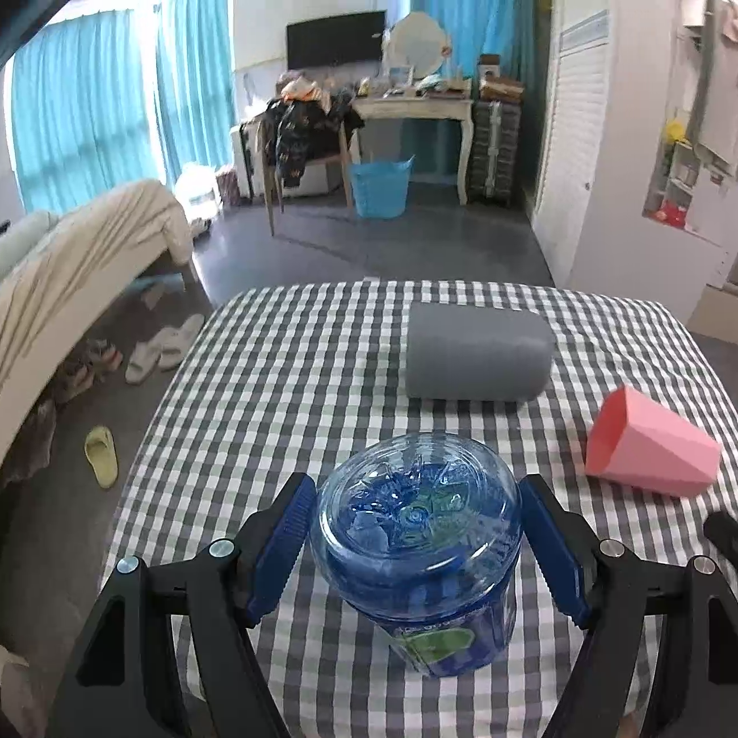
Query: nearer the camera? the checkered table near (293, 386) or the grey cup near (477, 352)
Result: grey cup
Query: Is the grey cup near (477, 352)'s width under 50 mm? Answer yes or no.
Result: no
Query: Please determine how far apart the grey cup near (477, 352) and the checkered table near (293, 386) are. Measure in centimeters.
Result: 15.3
